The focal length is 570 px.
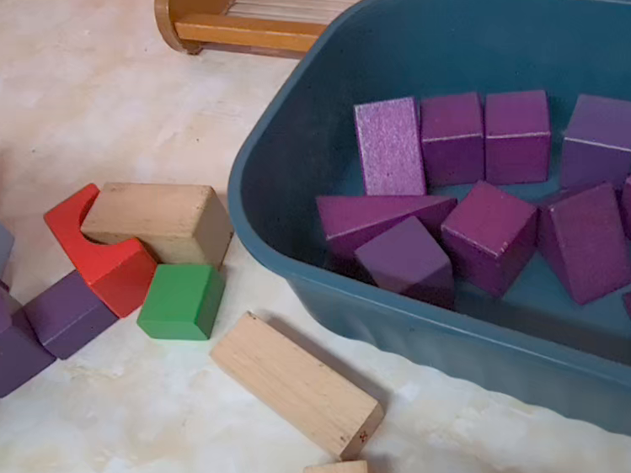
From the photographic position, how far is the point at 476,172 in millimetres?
273

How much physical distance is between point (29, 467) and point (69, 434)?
0.020 metres

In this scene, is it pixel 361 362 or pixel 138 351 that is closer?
pixel 361 362

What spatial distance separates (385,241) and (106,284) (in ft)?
0.429

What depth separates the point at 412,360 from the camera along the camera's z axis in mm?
223

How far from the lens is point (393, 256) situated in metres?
0.230

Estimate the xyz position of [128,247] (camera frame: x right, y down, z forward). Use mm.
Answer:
(-83, 7, 277)

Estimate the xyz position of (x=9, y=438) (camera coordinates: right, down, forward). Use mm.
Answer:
(-133, 85, 264)

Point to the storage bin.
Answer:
[617,388]

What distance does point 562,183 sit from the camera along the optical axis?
0.257m

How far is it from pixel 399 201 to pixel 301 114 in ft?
0.186

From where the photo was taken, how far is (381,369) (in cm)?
23.5

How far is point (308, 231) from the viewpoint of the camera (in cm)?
26.7

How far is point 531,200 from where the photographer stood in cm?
26.4

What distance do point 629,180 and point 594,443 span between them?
0.101 m

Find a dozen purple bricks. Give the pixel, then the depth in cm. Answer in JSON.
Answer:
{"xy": [491, 234], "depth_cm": 22.2}

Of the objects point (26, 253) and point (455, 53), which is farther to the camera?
point (26, 253)

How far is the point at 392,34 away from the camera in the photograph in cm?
28.6

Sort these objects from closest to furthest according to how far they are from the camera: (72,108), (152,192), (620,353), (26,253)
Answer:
(620,353), (152,192), (26,253), (72,108)
